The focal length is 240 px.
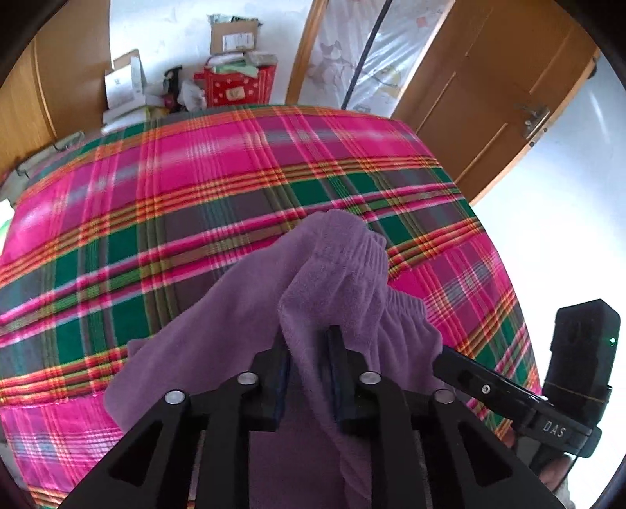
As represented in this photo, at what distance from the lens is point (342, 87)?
126.1 cm

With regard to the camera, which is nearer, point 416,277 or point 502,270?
point 416,277

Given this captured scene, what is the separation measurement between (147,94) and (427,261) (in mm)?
1267

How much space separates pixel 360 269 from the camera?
133 mm

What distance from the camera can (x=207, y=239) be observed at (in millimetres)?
203

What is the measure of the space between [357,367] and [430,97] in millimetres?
1596

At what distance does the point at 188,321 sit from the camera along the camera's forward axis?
124 millimetres

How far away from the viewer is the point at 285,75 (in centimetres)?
91.5

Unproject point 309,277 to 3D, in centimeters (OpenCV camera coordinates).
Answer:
(-0.1, 0.4, 12.2)

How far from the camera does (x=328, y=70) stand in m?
1.120

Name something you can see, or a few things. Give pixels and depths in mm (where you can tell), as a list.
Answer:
- wooden door [489, 98]
- red bag [234, 86]: 709 mm
- purple fleece garment [336, 274]: 127 mm

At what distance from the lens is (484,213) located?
3.609 feet

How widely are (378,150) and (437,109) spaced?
1.163 m

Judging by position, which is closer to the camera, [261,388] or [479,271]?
[261,388]

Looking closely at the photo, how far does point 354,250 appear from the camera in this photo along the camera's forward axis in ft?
0.446

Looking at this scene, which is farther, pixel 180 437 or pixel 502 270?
pixel 502 270

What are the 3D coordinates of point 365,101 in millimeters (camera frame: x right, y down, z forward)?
(378, -1184, 1383)

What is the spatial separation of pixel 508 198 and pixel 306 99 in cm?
135.7
